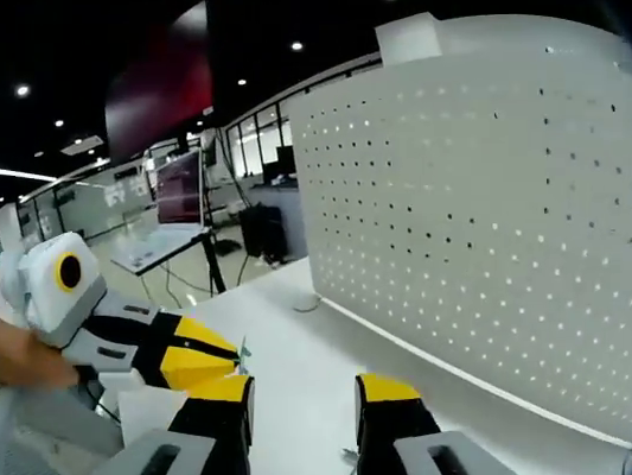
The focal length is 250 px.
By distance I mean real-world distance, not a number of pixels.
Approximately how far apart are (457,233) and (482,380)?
196 mm

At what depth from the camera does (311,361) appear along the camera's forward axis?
33.1cm

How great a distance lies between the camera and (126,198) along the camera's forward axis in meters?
4.75

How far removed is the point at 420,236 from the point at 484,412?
0.23 m

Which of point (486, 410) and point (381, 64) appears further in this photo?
point (381, 64)

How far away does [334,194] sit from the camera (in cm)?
36.7

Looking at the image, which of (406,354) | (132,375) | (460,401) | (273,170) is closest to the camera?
(132,375)

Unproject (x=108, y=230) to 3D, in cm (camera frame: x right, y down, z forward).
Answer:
(-486.7, -29.0, 442.1)

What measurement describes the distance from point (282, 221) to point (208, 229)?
193.5cm

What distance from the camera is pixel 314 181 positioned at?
0.39 m

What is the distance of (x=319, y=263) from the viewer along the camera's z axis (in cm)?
45.4

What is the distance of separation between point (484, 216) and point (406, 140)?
114 millimetres

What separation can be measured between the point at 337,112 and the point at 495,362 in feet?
1.23

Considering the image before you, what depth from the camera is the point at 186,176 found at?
68.7 centimetres

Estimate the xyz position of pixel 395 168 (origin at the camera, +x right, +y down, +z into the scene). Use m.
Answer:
(0.091, -0.081, 0.271)

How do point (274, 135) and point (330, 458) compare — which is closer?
point (330, 458)

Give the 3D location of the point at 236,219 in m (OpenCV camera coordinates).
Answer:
(-1.457, -0.355, 4.457)

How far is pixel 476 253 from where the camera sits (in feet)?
0.72

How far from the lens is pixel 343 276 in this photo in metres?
0.41

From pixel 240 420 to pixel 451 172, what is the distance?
0.26 meters

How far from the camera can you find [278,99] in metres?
4.54

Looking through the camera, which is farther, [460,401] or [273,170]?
[273,170]

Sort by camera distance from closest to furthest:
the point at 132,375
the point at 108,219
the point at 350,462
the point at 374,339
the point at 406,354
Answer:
the point at 132,375, the point at 350,462, the point at 406,354, the point at 374,339, the point at 108,219
